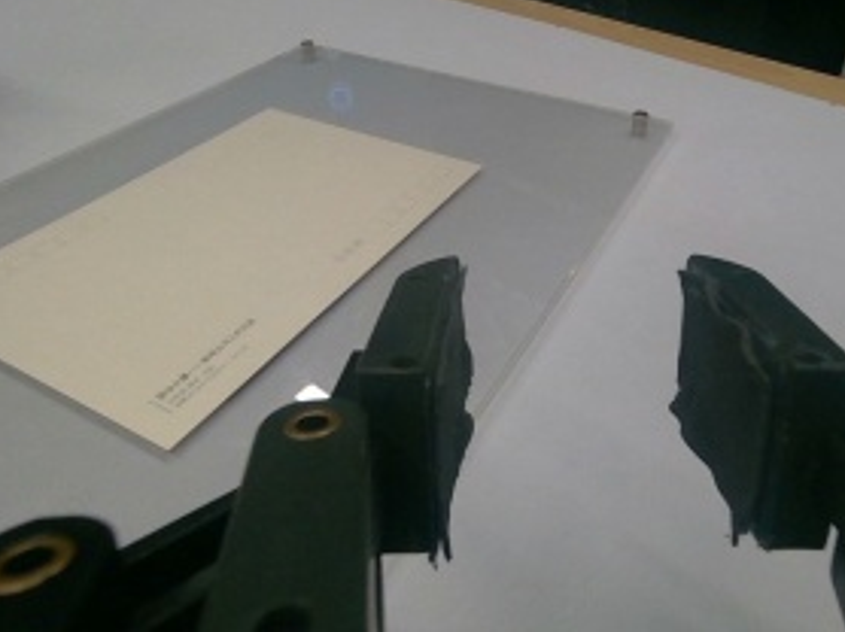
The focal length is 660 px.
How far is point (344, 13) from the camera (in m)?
0.493
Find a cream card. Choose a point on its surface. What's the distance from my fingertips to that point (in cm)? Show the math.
Where the fingertips would meet: at (567, 305), depth: about 11.2 cm
Cream card: at (138, 305), depth: about 23.3 cm
Ahead = object depth - fingertip depth = 23.3 - 11.2 = 12.1 cm
Right of the fingertips: about -14.2 cm
Down from the fingertips: about 0.7 cm
Straight-line distance = sqrt(ahead^2 + right^2 + down^2) = sqrt(12.1^2 + (-14.2)^2 + 0.7^2) = 18.7 cm
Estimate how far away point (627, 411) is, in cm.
20.4
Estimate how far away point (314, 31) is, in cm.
45.9
